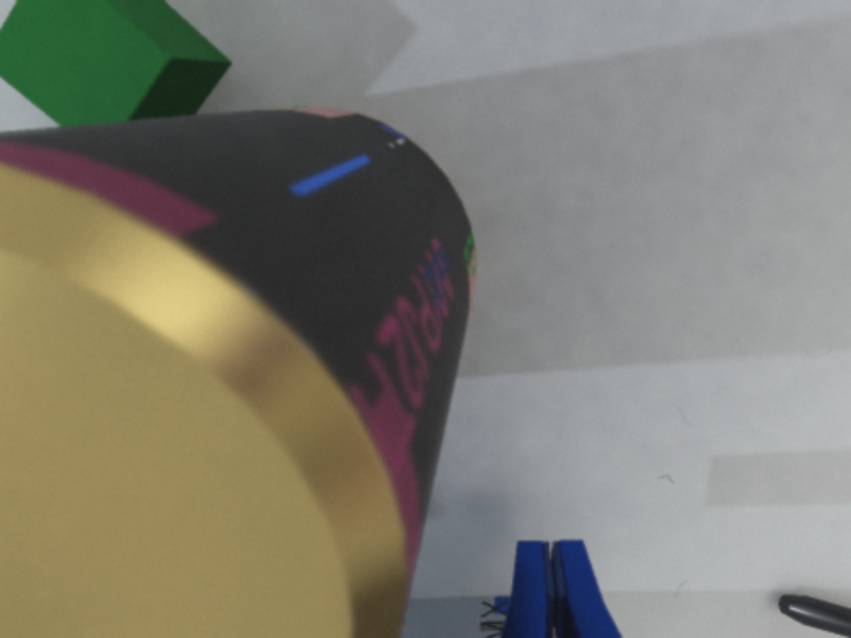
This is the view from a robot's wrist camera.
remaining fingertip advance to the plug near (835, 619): 22mm.
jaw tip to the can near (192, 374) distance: 125mm.
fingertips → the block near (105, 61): 146mm.
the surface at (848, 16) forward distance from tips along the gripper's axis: 30mm.
